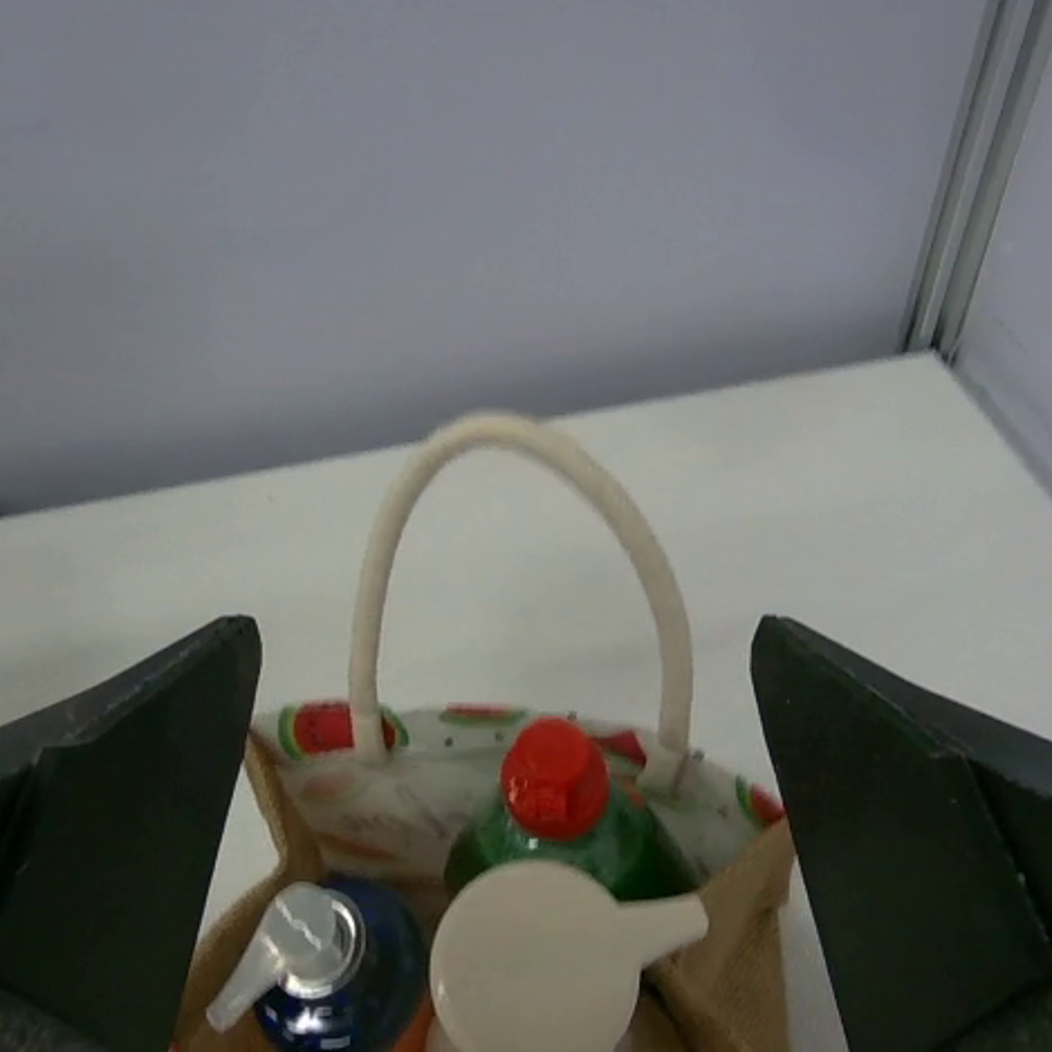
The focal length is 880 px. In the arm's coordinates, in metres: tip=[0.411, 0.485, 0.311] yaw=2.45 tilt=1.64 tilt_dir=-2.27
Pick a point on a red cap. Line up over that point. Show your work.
Red cap: at (555, 770)
Where the gripper would land: (534, 868)
Offset right in the picture ≈ 0.006 m
Offset up in the picture ≈ 0.027 m
Picture right, in the arm's axes = (cos(yaw), sin(yaw)) = (cos(2.45), sin(2.45)) = (-0.770, 0.638)
Picture up, in the arm's axes = (-sin(yaw), cos(yaw)) = (-0.638, -0.770)
Move = offset right × picture right + offset up × picture up = 0.006 × (-0.770, 0.638) + 0.027 × (-0.638, -0.770) = (-0.022, -0.017) m
Goal = tip + move = (0.411, 0.485) + (-0.022, -0.017) = (0.389, 0.468) m
Distance to move = √((-0.022)² + (-0.017)²) = 0.028 m
Already lined up (within 0.02 m)? 0.028 ≥ 0.02, so no
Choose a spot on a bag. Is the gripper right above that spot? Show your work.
Bag: at (364, 788)
Where the gripper would land: (534, 868)
Offset right in the picture ≈ -0.066 m
Offset up in the picture ≈ 0.064 m
Picture right, in the arm's axes = (cos(yaw), sin(yaw)) = (cos(2.45), sin(2.45)) = (-0.770, 0.638)
Picture up, in the arm's axes = (-sin(yaw), cos(yaw)) = (-0.638, -0.770)
Move = offset right × picture right + offset up × picture up = -0.066 × (-0.770, 0.638) + 0.064 × (-0.638, -0.770) = (0.010, -0.091) m
Goal = tip + move = (0.411, 0.485) + (0.010, -0.091) = (0.421, 0.394) m
Distance to move = √(0.010² + (-0.091)²) = 0.092 m
Lined up (within 0.02 m)? 0.092 ≥ 0.02, so no
